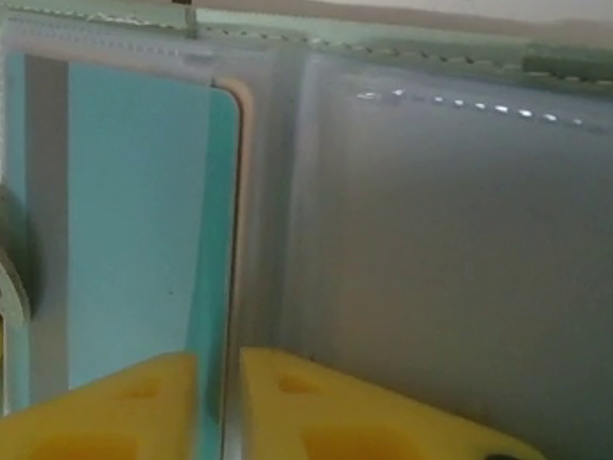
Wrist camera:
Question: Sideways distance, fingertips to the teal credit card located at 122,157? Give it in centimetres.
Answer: 1.5 cm to the left

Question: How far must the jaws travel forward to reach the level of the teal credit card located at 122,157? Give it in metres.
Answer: 0.026 m

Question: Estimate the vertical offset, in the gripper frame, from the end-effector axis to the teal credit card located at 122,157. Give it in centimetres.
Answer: 2.0 cm up

